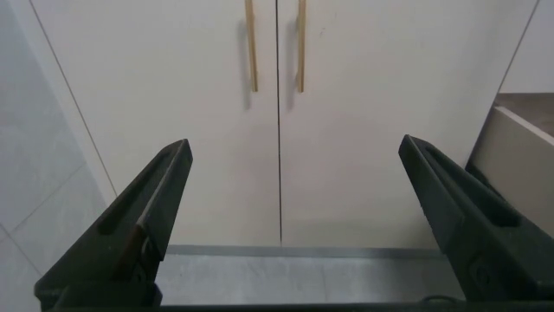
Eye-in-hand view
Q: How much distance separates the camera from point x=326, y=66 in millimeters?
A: ~494 mm
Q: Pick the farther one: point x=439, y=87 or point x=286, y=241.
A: Point x=286, y=241
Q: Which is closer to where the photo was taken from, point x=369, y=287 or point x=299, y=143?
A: Point x=299, y=143
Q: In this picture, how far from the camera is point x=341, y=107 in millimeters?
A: ~536 mm
